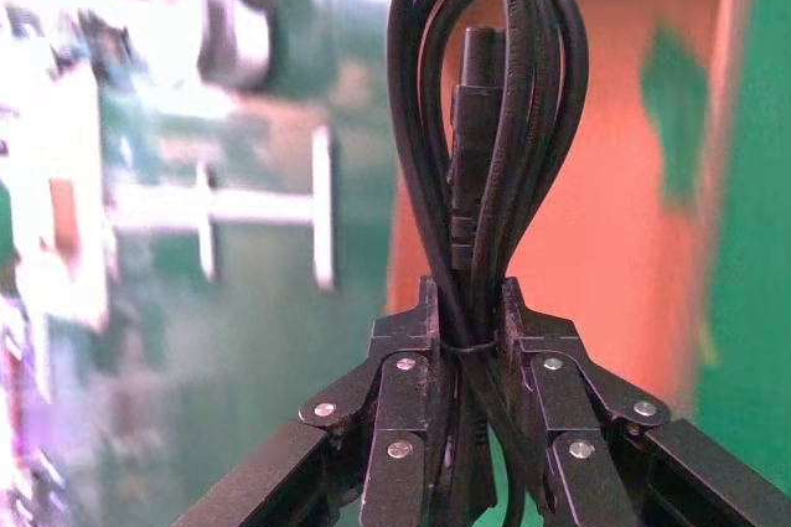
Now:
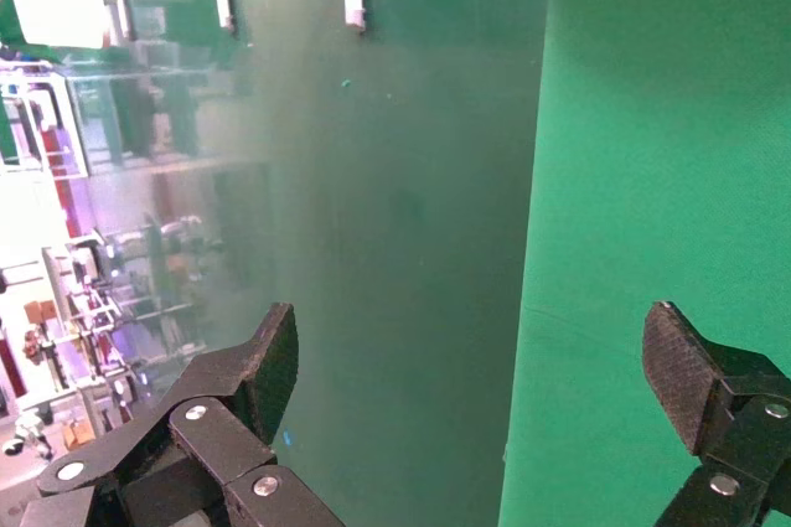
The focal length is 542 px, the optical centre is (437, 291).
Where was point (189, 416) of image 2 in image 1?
on the gripper
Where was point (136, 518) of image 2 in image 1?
on the gripper
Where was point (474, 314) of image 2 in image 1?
out of view
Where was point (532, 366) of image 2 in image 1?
out of view
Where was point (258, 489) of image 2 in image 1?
on the gripper
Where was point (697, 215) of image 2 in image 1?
out of view
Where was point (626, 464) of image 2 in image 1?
out of view
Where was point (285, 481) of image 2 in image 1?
on the gripper
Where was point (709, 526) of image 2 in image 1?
on the gripper
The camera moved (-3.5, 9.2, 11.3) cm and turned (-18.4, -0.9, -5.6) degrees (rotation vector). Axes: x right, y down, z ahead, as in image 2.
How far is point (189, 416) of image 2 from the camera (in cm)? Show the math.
Match in image 1: it moves with the camera, so can't triangulate
Depth: about 10.4 cm
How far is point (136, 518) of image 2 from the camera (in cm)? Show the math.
Match in image 1: it moves with the camera, so can't triangulate
Depth: about 9.8 cm
